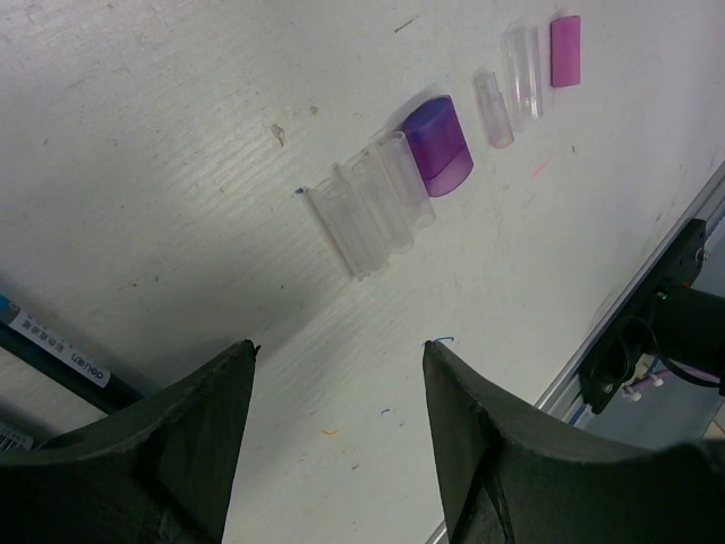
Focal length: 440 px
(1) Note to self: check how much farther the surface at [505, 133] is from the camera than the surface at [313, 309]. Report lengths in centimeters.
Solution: 2.8 centimetres.
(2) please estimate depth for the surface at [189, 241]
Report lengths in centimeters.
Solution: 13.5 centimetres.
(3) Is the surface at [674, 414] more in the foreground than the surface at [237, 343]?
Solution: No.
